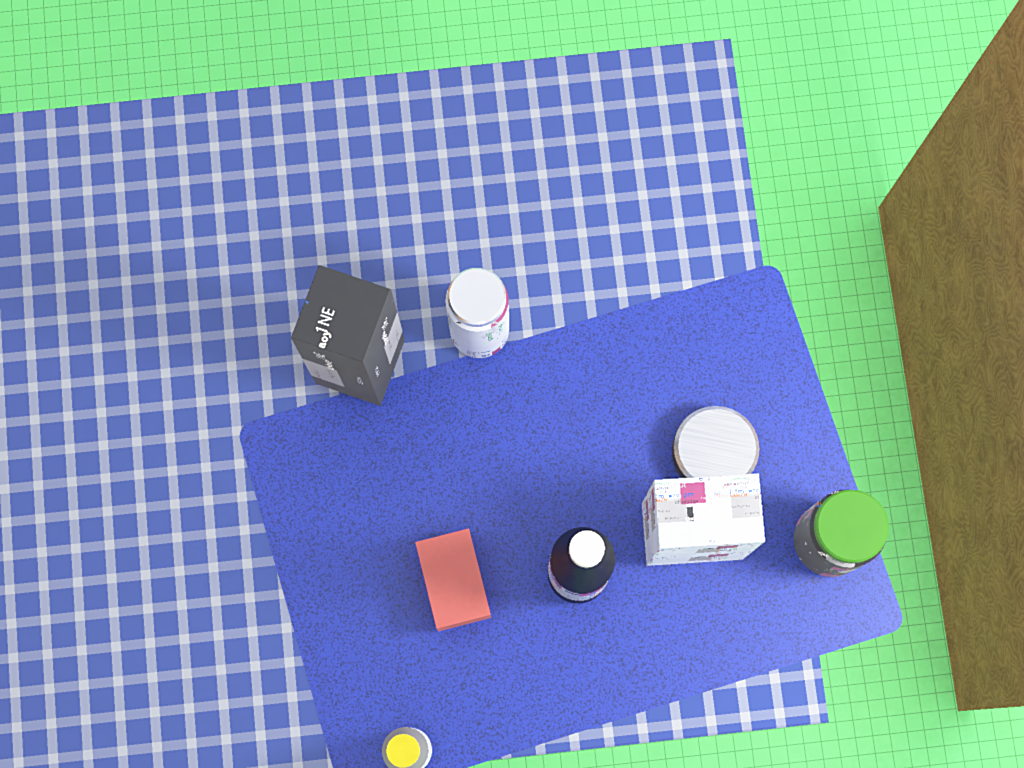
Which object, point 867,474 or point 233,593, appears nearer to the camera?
point 233,593

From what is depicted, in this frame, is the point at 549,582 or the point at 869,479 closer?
the point at 549,582

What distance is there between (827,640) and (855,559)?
0.139 m

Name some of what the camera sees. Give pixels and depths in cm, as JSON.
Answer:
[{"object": "box", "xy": [349, 334], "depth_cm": 157.9}]

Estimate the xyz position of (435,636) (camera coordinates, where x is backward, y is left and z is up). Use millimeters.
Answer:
(-1730, 76, -251)

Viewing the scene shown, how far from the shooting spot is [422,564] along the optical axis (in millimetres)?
1702

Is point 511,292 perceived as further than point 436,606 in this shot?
Yes

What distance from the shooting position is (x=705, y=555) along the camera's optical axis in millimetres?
1679

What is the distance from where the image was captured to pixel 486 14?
265.5 cm

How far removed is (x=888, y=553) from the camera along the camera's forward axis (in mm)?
2488

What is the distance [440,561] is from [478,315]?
0.247m

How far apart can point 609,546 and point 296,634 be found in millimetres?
345

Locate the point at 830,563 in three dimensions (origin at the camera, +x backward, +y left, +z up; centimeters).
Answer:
(-164.9, -30.2, -17.0)

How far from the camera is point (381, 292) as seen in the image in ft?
5.207

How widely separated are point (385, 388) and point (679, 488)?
0.342 metres

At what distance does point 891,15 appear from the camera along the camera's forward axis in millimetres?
2654

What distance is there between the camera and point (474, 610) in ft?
5.553

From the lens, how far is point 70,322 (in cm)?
179.6
